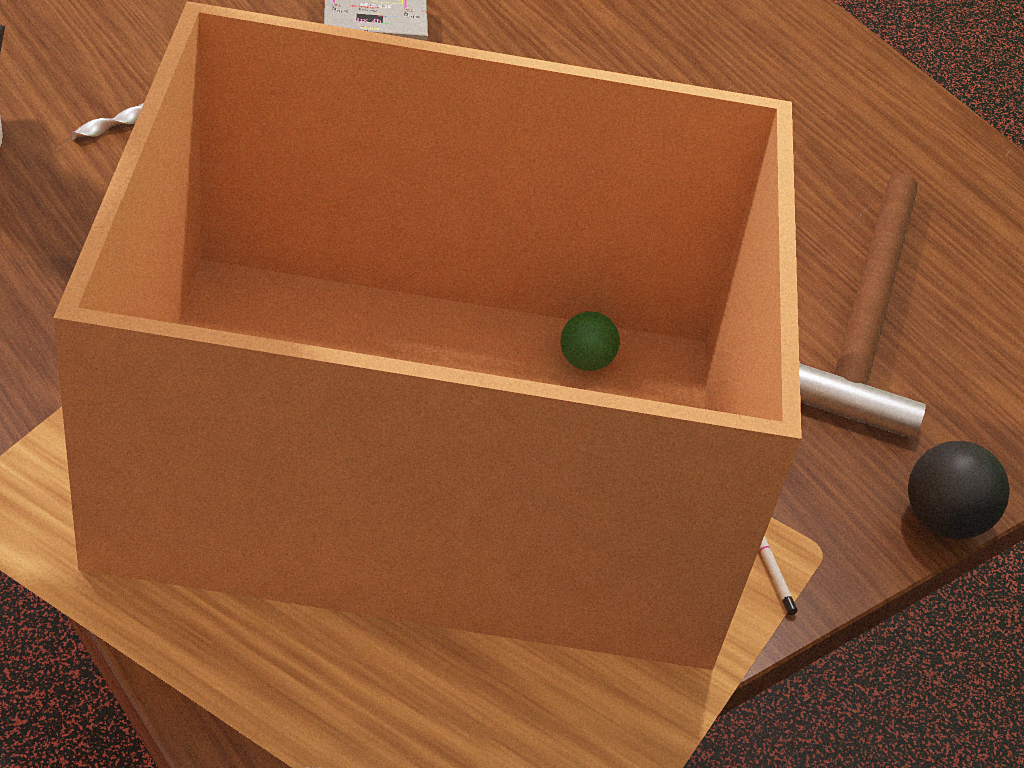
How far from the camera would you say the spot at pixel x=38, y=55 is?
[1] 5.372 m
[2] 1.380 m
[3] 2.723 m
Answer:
[2]
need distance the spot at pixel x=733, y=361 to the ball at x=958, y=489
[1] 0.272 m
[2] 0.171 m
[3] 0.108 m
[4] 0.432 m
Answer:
[2]
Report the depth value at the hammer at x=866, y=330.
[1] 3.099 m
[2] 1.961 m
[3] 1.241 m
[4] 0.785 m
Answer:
[3]
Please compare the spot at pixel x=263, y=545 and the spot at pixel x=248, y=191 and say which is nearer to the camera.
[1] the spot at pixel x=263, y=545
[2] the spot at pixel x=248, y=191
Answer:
[1]
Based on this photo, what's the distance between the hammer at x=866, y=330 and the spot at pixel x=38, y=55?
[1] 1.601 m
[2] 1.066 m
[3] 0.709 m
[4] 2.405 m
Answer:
[3]
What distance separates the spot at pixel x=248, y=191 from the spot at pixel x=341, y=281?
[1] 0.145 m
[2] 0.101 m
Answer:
[2]
